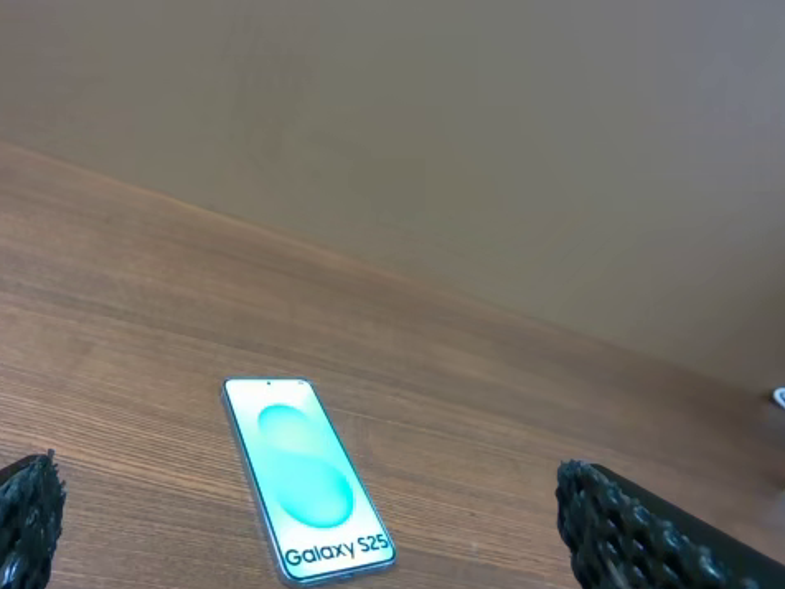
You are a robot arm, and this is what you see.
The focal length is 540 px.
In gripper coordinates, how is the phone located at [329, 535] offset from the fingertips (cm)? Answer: Right: 0.5cm, down: 17.2cm and forward: 13.4cm.
